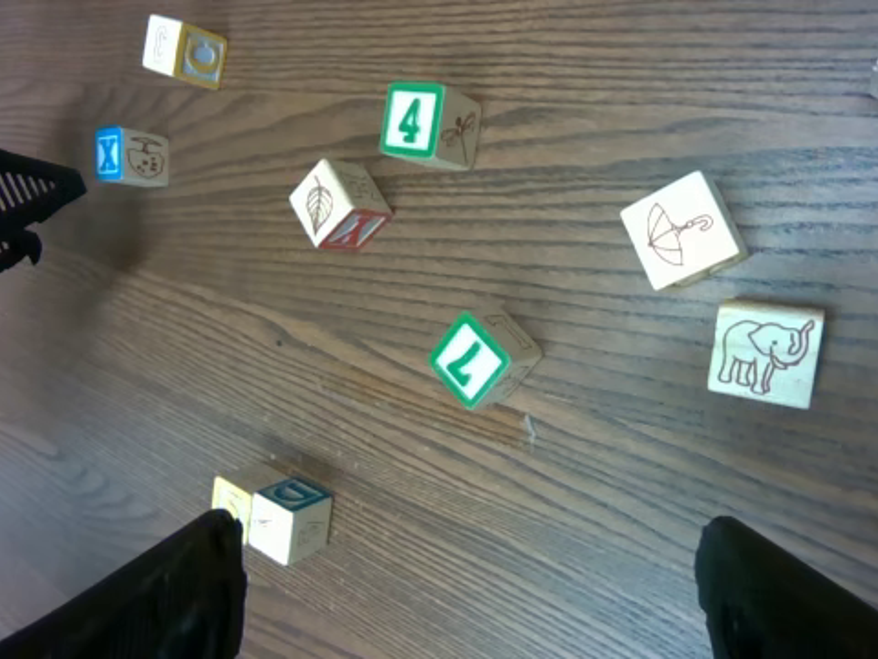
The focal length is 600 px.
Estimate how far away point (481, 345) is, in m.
0.234
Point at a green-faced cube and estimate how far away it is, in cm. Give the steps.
Location: (430, 129)
Edge pixels: (385, 116), (477, 132)
Span in pixels = sqrt((477 - 385)**2 + (132 - 116)**2) = 93 px
Real span ~ 4.0 cm
Distance from the camera = focal length * real span / span in pixels = 600 * 4.0 / 93 = 25.8 cm
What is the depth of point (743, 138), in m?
0.210
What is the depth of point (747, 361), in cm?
18.6
